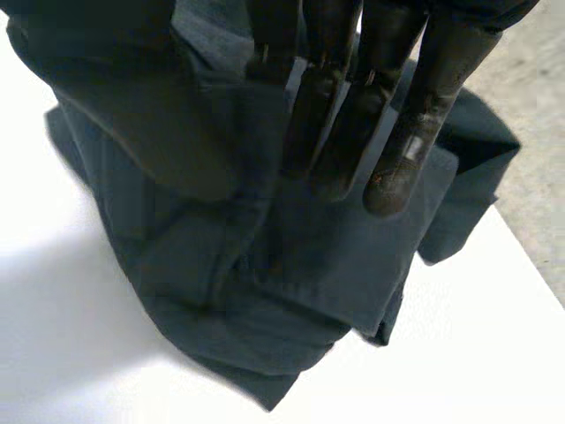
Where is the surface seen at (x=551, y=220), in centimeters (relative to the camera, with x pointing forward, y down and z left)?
(56.1, 1.8, -44.3)

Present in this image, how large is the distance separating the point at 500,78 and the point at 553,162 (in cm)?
16.3

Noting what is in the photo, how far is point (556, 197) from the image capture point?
55.3cm

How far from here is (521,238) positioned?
0.592 m

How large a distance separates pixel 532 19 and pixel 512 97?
0.118m

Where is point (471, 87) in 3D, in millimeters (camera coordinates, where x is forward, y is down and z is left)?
(615, -218, -343)

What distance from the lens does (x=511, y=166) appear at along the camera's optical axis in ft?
1.935

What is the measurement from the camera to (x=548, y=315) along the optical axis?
507 mm

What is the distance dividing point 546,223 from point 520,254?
0.072m

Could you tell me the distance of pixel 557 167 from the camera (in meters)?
0.548

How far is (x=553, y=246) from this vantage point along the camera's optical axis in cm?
56.3

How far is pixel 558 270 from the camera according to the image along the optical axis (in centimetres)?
56.3

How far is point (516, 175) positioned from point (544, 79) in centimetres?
15.5

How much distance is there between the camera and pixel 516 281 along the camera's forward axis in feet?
1.652

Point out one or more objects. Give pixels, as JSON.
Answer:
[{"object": "folded cloth", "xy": [291, 292]}]
